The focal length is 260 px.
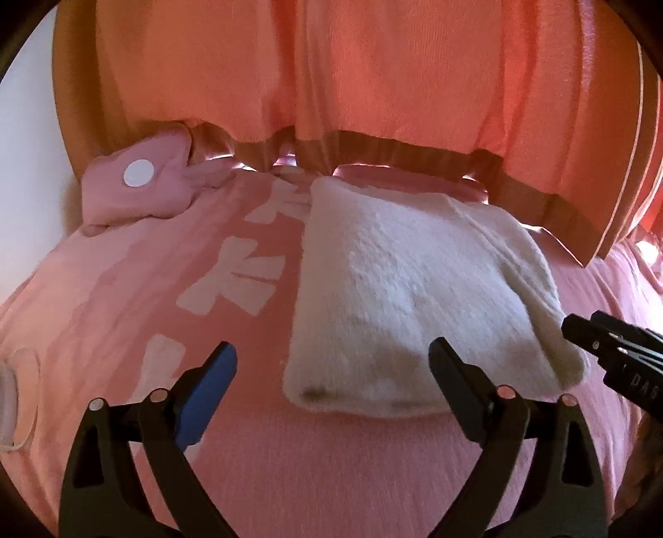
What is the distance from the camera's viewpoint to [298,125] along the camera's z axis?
32.4 cm

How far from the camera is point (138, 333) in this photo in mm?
192

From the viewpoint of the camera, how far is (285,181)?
1.301ft

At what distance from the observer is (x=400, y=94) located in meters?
0.279

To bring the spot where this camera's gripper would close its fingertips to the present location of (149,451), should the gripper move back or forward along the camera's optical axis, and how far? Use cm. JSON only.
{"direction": "back", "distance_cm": 8.9}

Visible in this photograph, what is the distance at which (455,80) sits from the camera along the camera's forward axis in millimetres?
246

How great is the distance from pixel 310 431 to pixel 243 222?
0.260 meters

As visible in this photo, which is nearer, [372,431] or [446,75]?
[372,431]

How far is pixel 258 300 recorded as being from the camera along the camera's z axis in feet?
0.759

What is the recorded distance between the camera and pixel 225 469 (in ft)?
0.406

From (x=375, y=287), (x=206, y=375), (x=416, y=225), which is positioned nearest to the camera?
(x=206, y=375)

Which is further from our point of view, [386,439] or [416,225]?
[416,225]

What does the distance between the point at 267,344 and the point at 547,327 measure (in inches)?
8.59

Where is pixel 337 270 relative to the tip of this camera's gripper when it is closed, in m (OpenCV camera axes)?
(0.004, -0.034, 0.028)

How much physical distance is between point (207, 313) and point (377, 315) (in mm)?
163

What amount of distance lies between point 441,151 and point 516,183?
0.445ft

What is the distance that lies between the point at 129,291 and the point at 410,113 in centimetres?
42.7

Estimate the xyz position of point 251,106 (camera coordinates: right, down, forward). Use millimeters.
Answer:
(-108, -222, 286)

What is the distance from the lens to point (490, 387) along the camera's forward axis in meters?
0.068

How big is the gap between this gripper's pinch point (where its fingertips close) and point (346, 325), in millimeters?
10

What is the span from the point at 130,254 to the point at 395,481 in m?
0.376

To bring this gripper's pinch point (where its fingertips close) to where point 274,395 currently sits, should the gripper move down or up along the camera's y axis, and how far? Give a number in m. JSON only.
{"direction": "down", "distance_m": 0.058}

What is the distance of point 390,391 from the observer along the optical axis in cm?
11.9

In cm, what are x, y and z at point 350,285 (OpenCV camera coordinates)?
(1.1, 0.9, 14.7)

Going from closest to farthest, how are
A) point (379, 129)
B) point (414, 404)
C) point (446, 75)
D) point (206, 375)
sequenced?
1. point (206, 375)
2. point (414, 404)
3. point (446, 75)
4. point (379, 129)

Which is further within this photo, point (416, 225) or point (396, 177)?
point (396, 177)

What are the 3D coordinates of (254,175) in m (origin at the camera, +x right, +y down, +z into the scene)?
(-0.128, -0.157, 0.396)
